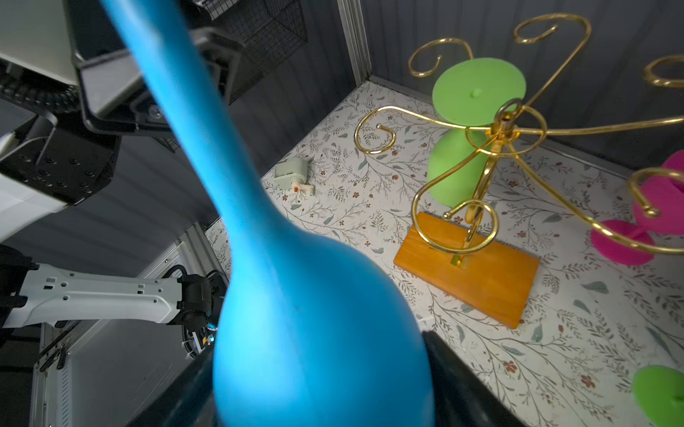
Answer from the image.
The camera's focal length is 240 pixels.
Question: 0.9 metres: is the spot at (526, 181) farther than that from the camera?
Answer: No

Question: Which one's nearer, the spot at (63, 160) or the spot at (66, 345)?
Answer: The spot at (63, 160)

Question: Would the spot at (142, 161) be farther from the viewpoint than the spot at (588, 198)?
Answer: Yes

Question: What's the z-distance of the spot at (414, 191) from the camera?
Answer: ~0.564 metres

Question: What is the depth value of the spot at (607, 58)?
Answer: ~0.386 metres

